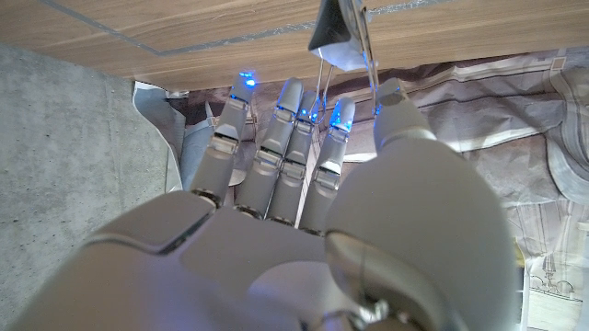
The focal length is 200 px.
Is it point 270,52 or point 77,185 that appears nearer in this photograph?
point 270,52

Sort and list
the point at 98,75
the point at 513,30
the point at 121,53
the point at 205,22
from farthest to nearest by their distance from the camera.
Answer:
the point at 98,75, the point at 121,53, the point at 513,30, the point at 205,22

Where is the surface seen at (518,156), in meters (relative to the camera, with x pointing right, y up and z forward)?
(0.529, 0.035, 0.491)

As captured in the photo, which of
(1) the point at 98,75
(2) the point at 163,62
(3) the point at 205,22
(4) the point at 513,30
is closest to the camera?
(3) the point at 205,22

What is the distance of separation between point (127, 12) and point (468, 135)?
2.340ft

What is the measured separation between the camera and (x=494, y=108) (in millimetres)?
495

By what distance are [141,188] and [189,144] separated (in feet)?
0.61

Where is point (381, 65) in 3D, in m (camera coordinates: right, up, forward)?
(0.209, 0.248, 0.514)

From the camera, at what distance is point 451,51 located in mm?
441

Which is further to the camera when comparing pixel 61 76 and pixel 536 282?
pixel 536 282

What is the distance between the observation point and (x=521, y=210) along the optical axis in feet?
1.64

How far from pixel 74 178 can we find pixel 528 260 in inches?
42.41

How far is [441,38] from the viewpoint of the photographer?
0.39 m

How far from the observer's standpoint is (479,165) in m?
0.51

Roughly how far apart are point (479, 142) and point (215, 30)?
630 mm

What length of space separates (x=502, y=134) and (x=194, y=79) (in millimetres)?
815

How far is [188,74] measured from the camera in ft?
1.81

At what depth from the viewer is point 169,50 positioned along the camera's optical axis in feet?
1.34

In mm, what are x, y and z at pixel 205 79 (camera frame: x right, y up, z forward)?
(-268, 250, 593)

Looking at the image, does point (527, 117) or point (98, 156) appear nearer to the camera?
point (527, 117)

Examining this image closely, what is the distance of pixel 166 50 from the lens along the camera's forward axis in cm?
40.8

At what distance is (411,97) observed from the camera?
51.3 cm

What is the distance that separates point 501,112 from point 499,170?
0.13 meters
